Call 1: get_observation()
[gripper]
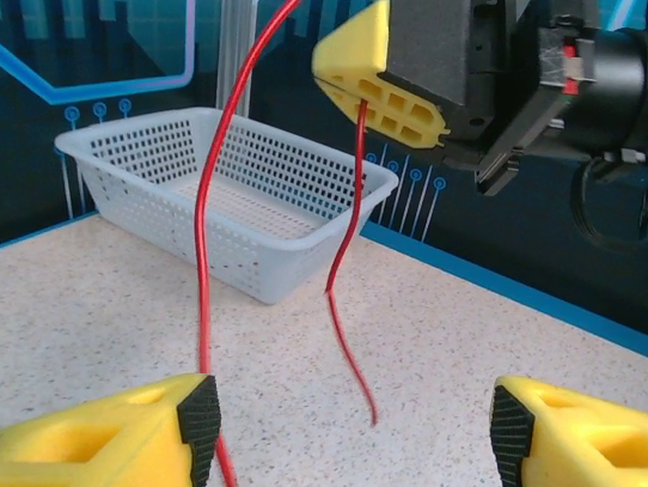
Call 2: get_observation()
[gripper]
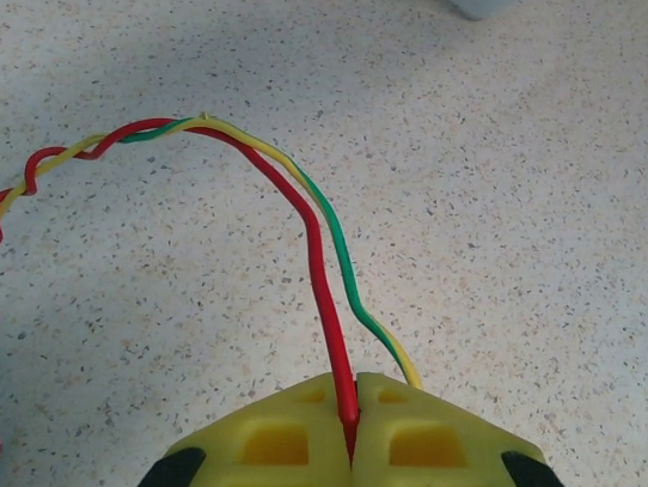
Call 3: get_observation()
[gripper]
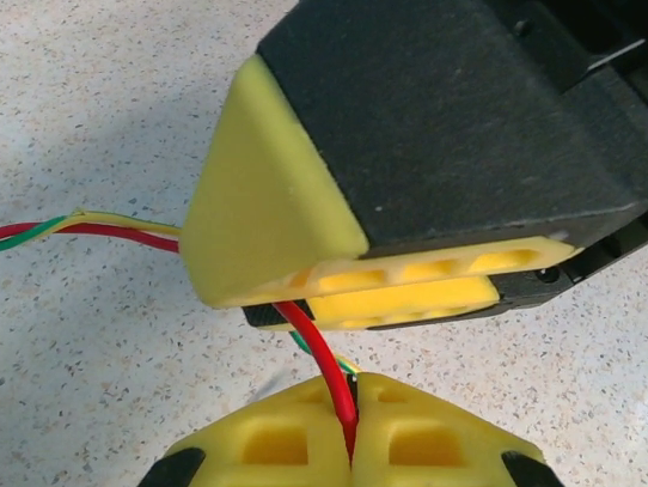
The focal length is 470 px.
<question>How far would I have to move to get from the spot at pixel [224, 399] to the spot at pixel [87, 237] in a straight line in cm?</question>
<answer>11.7 cm.</answer>
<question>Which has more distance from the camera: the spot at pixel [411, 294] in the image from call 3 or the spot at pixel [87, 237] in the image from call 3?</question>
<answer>The spot at pixel [87, 237] in the image from call 3.</answer>
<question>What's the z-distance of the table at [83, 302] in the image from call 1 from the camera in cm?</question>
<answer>46.8 cm.</answer>
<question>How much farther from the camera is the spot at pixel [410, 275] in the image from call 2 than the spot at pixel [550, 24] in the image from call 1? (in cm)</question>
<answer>10.5 cm.</answer>
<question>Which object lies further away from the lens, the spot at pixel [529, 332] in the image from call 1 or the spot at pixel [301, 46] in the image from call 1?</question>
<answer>The spot at pixel [301, 46] in the image from call 1.</answer>
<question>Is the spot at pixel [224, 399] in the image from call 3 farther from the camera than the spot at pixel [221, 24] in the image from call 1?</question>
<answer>Nope.</answer>
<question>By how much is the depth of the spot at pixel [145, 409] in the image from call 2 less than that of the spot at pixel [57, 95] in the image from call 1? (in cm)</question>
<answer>33.0 cm.</answer>
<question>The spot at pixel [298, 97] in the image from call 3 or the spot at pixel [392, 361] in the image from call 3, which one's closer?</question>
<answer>The spot at pixel [298, 97] in the image from call 3.</answer>
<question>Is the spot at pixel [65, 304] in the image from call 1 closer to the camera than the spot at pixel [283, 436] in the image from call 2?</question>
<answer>Nope.</answer>
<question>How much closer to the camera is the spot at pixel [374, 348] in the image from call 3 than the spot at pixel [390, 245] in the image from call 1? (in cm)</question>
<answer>42.1 cm.</answer>
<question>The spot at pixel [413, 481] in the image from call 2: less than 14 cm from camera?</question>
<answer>Yep.</answer>
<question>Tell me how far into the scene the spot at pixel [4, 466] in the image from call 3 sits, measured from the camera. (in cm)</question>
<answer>20.0 cm.</answer>
